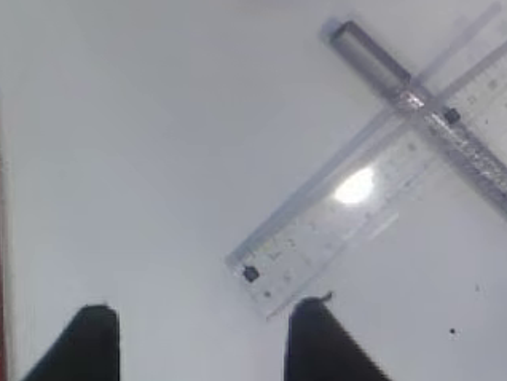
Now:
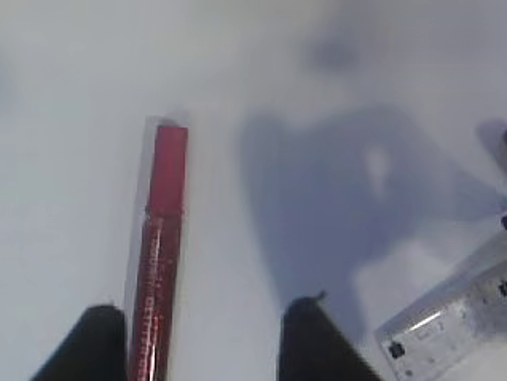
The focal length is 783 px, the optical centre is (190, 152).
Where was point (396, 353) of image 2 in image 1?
[250, 276]
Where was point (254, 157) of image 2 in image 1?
[66, 100]
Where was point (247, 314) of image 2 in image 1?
[86, 264]
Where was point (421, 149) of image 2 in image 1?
[245, 64]
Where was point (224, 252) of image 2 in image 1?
[50, 204]
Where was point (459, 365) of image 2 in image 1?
[318, 278]
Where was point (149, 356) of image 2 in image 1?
out of view
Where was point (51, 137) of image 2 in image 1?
out of view
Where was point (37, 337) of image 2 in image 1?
out of view
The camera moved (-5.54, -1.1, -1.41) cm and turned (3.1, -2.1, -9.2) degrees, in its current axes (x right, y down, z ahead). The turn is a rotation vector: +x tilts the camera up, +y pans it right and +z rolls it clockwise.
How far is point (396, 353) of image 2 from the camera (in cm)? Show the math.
Match in image 1: (250, 276)
Lens distortion: small
With the camera's turn undone = (250, 276) rotated by (-3.1, 2.1, 9.2) degrees = (255, 331)
Parallax in x = 255 - 396 = -141 px
Pixels from centre = 255 - 190 = 65 px
Depth = (focal length * move right - pixels from centre * move ahead) / parallax = (783 * (-5.54) - 65 * (-1.41)) / (-141) = (-4337.82 - (-91.65)) / (-141) = -4246.17 / (-141) = 30.1 cm
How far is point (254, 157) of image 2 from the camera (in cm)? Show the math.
Match in image 1: (66, 100)
Lens distortion: small
With the camera's turn undone = (66, 100) rotated by (-3.1, 2.1, 9.2) degrees = (102, 126)
Parallax in x = 102 - 254 = -152 px
Pixels from centre = 102 - 190 = -88 px
Depth = (focal length * move right - pixels from centre * move ahead) / parallax = (783 * (-5.54) - (-88) * (-1.41)) / (-152) = (-4337.82 - 124.08) / (-152) = -4461.9 / (-152) = 29.4 cm
